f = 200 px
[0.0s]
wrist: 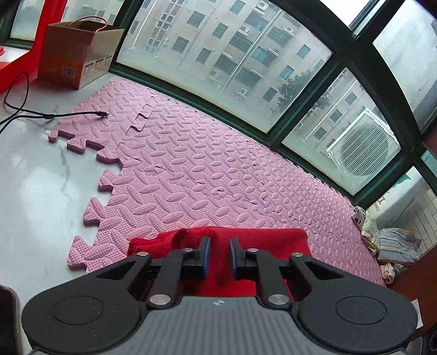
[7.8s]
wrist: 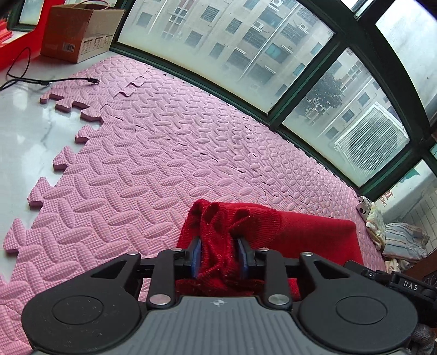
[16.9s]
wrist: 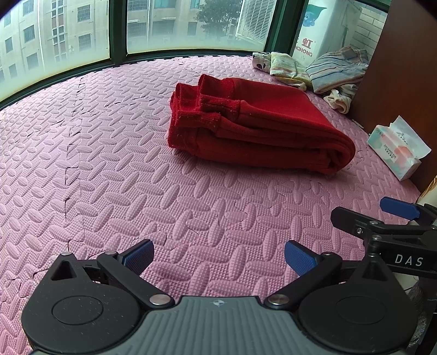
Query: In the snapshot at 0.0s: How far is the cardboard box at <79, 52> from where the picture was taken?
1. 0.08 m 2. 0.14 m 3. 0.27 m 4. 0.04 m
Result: 3
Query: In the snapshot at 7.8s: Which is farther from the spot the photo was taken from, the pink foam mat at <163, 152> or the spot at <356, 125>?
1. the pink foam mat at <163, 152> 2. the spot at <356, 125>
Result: 2
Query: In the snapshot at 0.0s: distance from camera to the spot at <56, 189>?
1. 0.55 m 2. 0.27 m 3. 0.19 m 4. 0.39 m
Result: 3
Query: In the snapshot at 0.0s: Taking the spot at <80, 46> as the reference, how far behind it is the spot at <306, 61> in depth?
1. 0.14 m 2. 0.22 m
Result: 2
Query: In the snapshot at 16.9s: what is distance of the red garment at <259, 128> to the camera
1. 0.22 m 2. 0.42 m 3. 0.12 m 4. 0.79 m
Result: 1
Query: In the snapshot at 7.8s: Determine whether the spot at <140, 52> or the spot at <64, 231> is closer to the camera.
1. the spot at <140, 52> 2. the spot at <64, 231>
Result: 2
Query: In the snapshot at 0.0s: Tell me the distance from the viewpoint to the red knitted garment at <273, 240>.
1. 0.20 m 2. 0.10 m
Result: 1
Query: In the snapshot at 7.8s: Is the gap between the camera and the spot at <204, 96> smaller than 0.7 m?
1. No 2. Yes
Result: 2
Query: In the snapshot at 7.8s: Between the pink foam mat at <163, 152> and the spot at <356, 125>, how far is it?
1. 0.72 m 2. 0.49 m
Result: 1
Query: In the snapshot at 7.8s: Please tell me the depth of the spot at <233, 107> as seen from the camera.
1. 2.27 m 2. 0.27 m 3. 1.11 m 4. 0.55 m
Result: 4
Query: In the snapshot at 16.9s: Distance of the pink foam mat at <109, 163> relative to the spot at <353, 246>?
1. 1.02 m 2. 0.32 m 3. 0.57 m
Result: 2
